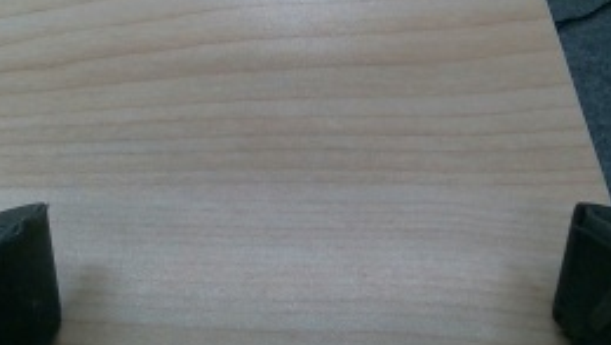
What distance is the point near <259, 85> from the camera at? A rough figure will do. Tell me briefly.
119 millimeters or so.
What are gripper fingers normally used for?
They are used for grasping and holding objects.
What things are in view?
Wooden surface, two dark gripper fingers, grey floor, dark cord
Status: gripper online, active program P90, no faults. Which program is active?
P90
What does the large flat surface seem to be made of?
It seems to be made of light wood or a wood-look laminate.
